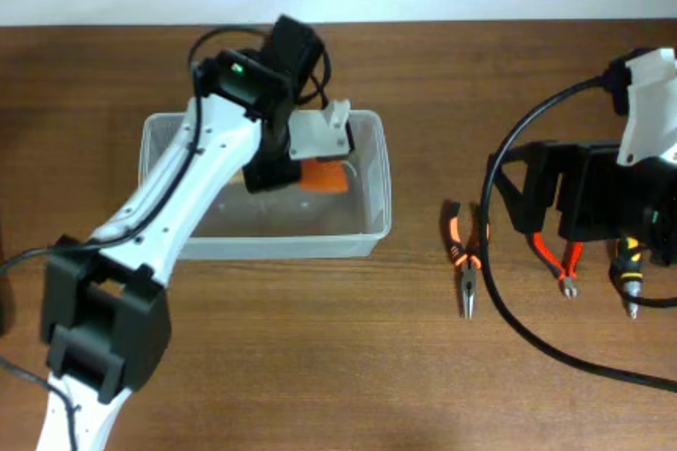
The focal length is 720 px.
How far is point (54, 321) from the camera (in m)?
0.573
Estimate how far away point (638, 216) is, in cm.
47.2
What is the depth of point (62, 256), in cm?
53.0
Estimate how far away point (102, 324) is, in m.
0.568
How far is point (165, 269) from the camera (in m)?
0.545
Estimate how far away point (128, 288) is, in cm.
52.0
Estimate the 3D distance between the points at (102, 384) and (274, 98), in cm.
27.8
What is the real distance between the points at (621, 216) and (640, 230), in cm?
1.6
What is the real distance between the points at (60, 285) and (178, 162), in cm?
13.3
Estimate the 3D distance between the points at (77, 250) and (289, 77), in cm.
24.5
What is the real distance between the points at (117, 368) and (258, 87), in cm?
26.3
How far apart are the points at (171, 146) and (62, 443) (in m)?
0.270
